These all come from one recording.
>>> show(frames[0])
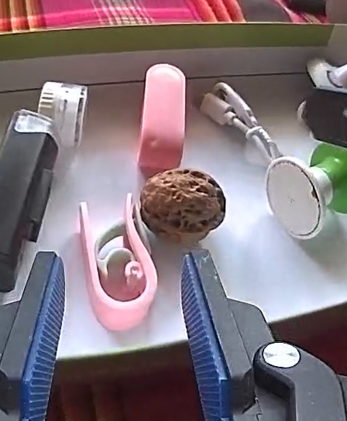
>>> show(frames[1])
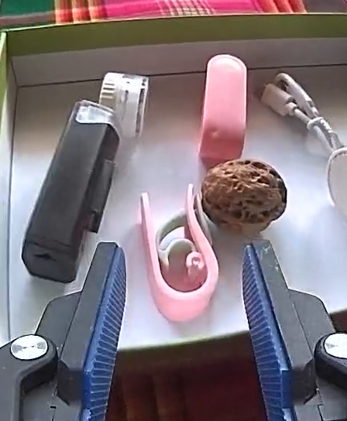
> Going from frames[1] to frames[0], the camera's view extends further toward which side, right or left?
right
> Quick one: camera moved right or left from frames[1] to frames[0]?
right
